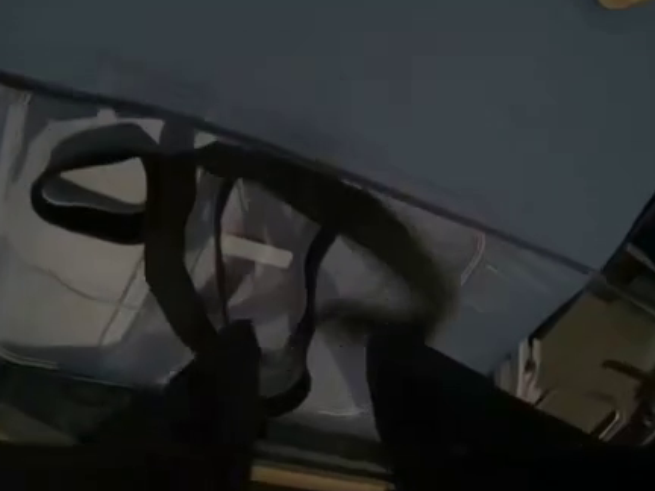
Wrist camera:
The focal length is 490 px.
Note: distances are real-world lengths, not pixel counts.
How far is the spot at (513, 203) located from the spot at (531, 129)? 3.7 cm
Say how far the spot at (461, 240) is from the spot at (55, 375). 21.3 cm
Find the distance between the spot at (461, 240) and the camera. 25.9 cm
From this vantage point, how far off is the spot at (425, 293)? 26.7 cm
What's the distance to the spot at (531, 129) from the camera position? 24.0 cm
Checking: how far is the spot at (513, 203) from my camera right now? 25.8 cm
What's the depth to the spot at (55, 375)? 22.2 cm
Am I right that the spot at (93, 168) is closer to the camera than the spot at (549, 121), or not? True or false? true
